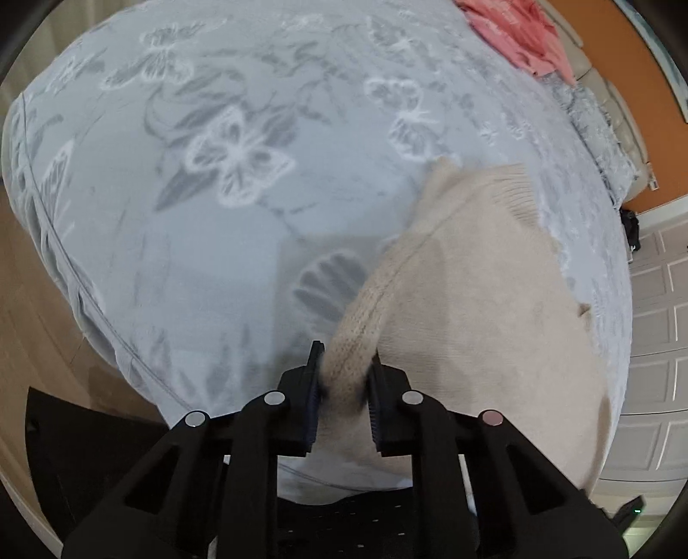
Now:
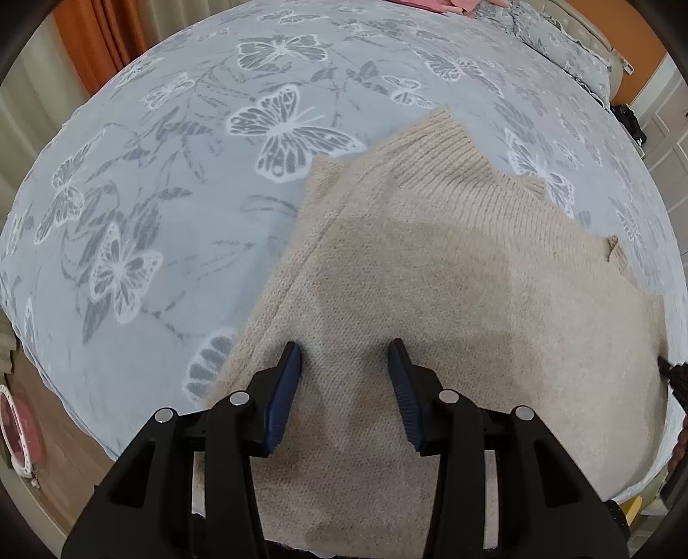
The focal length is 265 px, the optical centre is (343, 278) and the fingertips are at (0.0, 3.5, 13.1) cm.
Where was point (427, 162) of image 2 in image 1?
[507, 197]
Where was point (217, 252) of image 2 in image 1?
[353, 185]
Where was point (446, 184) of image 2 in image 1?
[511, 215]
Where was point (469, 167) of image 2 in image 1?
[525, 211]
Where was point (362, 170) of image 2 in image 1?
[473, 184]
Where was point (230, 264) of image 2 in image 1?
[362, 200]
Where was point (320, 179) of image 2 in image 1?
[444, 175]
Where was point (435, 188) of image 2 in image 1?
[504, 216]
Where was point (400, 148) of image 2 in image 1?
[497, 180]
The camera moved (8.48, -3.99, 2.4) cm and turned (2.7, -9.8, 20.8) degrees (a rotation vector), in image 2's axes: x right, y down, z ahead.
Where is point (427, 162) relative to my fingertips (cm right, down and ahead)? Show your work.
Match in image 1: (507, 197)
Lens distortion: too large to triangulate
Estimated depth: about 14.8 cm
Right of the camera: about 5.2 cm
Down from the camera: about -7.2 cm
From the fingertips = (right, down, depth) - fingertips = (5.2, -7.2, 14.8) - (0.0, 3.5, 13.1) = (5.2, -10.7, 1.7) cm
Would closing now pinch that exact spot? no
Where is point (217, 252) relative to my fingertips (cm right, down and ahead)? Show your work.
Match in image 1: (353, 185)
Lens distortion: small
With the camera's turn undone = (353, 185) rotated by (-2.7, 9.8, -20.8) degrees = (366, 192)
Shift in x = 366 - 217 = 149 px
Pixels from centre = 366 - 343 = 23 px
Depth = (focal length * move right - pixels from centre * move ahead) / shift = (265 * 8.48 - 23 * 2.4) / 149 = (2247.2 - 55.2) / 149 = 2192 / 149 = 14.7 cm
Right of the camera: about -7.6 cm
Down from the camera: about -1.6 cm
From the fingertips = (right, down, depth) - fingertips = (-7.6, -1.6, 14.7) - (0.0, 3.5, 13.1) = (-7.6, -5.1, 1.6) cm
Would closing now pinch that exact spot? no
